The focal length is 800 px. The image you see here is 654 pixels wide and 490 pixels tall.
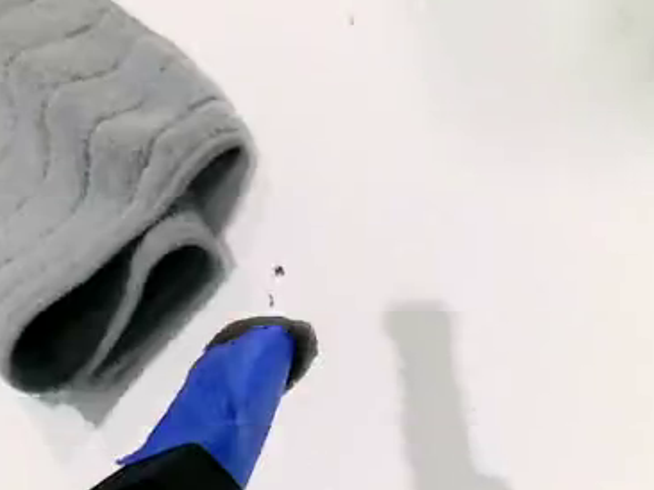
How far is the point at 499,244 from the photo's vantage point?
7.77 inches

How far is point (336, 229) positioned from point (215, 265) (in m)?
0.04

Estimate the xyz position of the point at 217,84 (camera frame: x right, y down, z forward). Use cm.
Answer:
(-3.6, -5.2, 26.5)

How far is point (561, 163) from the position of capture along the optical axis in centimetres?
19.3

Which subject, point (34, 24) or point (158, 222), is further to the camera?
point (34, 24)

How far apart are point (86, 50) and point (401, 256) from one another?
14.7 cm

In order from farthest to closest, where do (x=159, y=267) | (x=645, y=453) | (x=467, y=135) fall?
(x=159, y=267) > (x=467, y=135) > (x=645, y=453)

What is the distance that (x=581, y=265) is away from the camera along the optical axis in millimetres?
184

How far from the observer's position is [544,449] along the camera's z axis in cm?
18.0

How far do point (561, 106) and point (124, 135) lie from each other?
0.13 metres

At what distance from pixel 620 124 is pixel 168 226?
129mm

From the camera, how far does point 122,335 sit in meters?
0.27

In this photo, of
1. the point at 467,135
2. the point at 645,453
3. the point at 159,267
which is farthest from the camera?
the point at 159,267

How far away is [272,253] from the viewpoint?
0.24 metres

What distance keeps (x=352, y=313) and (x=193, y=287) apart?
6.1 cm

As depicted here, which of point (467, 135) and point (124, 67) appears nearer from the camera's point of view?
point (467, 135)

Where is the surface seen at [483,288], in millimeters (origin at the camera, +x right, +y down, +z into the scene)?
(38, 11, 197)

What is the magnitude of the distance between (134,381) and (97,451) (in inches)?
1.01

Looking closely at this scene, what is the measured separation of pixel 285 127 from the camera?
0.24 meters

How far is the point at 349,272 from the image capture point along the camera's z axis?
221 millimetres

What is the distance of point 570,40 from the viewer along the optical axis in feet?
0.65

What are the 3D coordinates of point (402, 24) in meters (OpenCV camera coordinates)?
(0.021, -0.062, 0.228)

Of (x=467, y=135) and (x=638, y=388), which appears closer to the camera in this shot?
(x=638, y=388)
